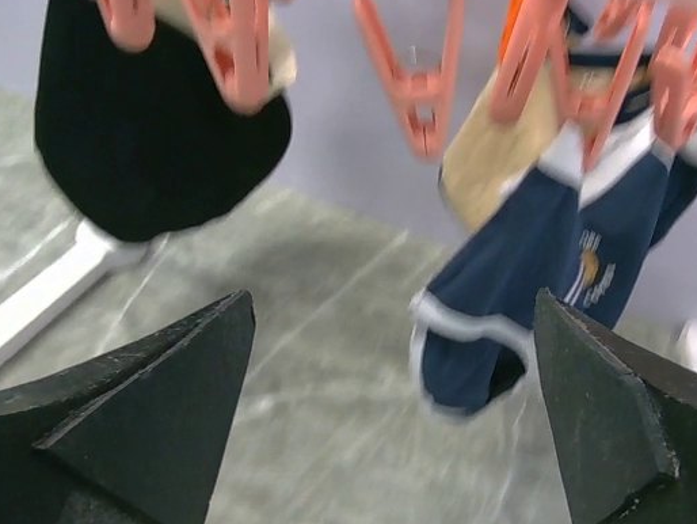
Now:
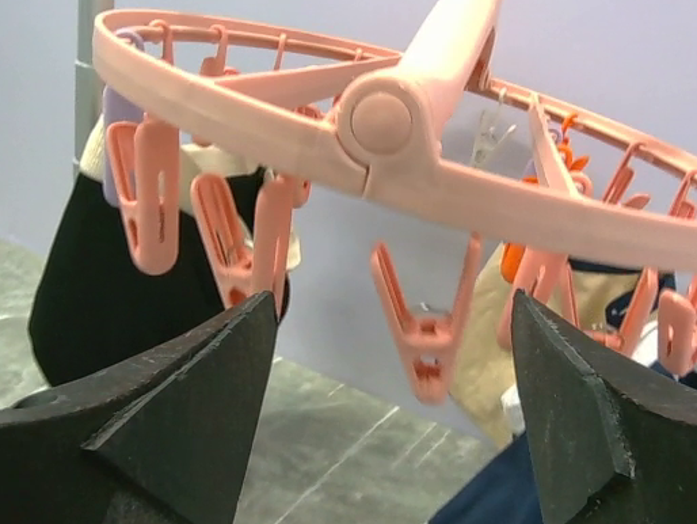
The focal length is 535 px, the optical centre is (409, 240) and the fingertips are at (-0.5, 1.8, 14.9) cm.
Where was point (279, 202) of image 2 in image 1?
out of view
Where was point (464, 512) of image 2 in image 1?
[457, 272]
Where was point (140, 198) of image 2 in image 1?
out of view
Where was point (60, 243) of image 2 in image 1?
[47, 54]
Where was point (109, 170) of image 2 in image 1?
out of view
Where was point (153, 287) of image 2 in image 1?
[150, 100]
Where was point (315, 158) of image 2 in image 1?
out of view
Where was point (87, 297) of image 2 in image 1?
[86, 112]
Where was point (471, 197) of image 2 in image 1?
out of view
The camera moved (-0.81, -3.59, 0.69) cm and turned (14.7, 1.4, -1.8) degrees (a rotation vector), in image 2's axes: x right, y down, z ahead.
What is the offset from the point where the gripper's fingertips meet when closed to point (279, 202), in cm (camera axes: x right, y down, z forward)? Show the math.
Match in image 1: out of view, so can't triangulate
Depth by eye ≈ 16.2 cm
Right of the camera = (x − centre x) × depth / focal length = (279 − 409) × 16.2 / 535 = -3.9 cm
Down from the camera = (y − centre y) × depth / focal length = (202 − 240) × 16.2 / 535 = -1.2 cm
Offset = (right, down, depth) − fingertips = (-3.9, -1.2, 16.2) − (-0.5, 1.8, 14.9) = (-3.4, -3.0, 1.3) cm
Between the fingers? no
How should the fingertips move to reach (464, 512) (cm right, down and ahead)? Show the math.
Match in image 1: (457, 272)
Lens distortion: small
Corrected for the turn = (457, 272) rotated by (-14.7, -1.4, 1.8) degrees = (443, 416)
Shift in y = 416 − 512 = -96 px
Pixels from centre = 416 − 240 = 176 px
Depth = (focal length × move down − pixels from centre × move ahead) / shift = (535 × (-3.59) − 176 × 0.69) / (-96) = (-1920.65 − 121.44) / (-96) = -2042.09 / (-96) = 21.3 cm
Right of the camera = (x − centre x) × depth / focal length = (464 − 409) × 21.3 / 535 = 2.2 cm
Down from the camera = (y − centre y) × depth / focal length = (512 − 240) × 21.3 / 535 = 10.8 cm
Offset = (right, down, depth) − fingertips = (2.2, 10.8, 21.3) − (-0.5, 1.8, 14.9) = (2.7, 9.0, 6.4) cm
Between the fingers? no
